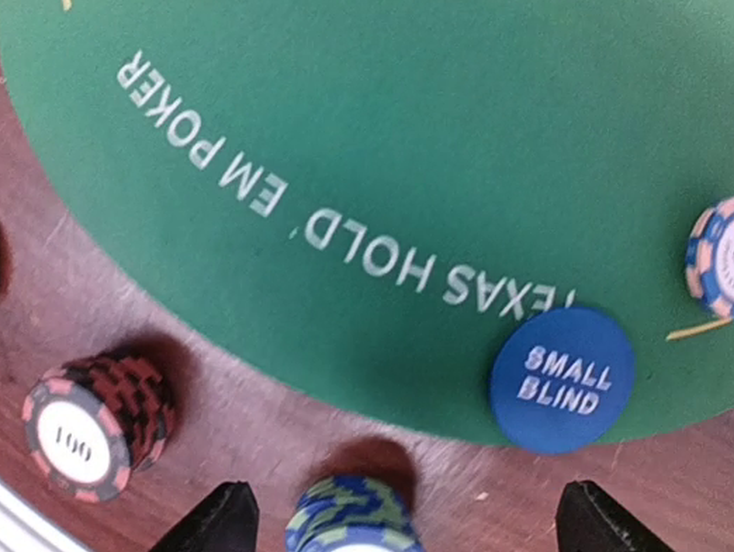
<question>Distance of the surface at column 473, row 504 from camera < 10 cm? (yes/no)</question>
<answer>no</answer>
<question>If I'm looking through this camera, how far away is the blue marker button at column 561, row 378? [centimeters]</question>
<answer>13.5 cm</answer>
<question>Tell me how far into the scene the surface at column 578, row 161 sits, measured from the camera. [centimeters]</question>
<answer>13.0 cm</answer>
